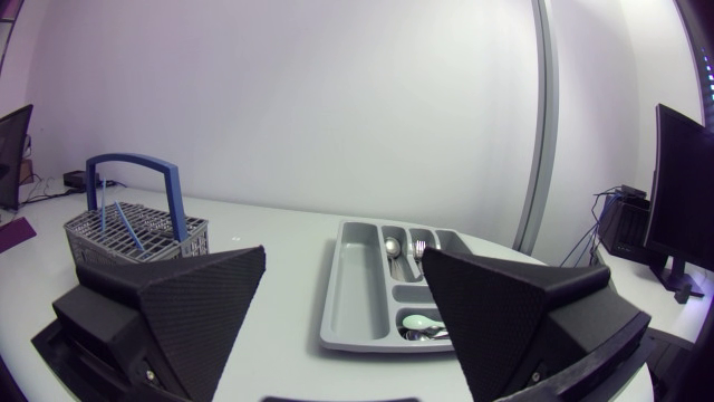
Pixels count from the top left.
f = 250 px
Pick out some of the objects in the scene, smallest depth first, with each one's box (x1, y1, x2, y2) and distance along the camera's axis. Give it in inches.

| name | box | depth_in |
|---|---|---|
| gray cutlery tray | [320, 221, 471, 353] | 14.3 |
| metal spoon | [385, 237, 404, 280] | 21.6 |
| metal fork | [414, 240, 426, 275] | 22.2 |

